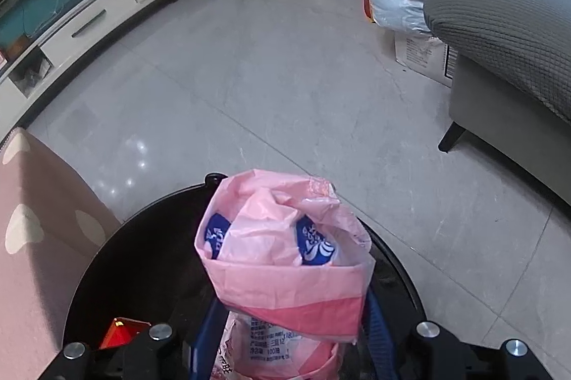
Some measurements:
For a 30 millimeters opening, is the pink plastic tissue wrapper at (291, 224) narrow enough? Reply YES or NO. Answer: NO
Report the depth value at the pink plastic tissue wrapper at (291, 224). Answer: Somewhere near 94 millimeters.
